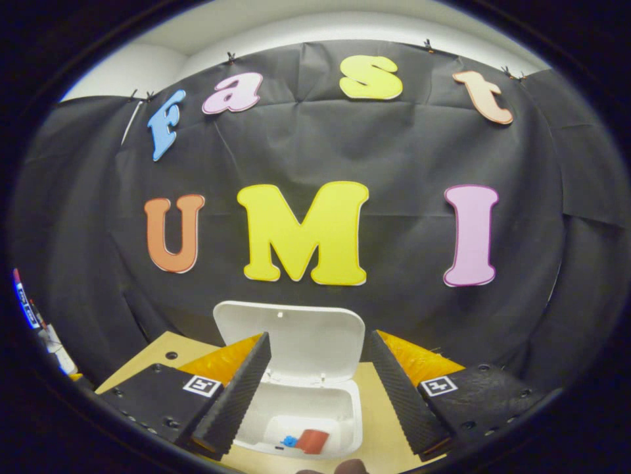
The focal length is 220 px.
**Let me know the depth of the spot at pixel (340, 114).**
488 millimeters

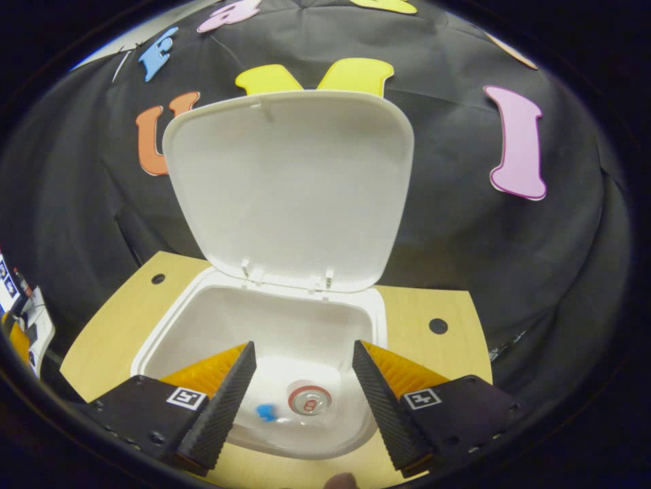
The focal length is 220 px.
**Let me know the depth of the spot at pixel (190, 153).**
130 millimeters

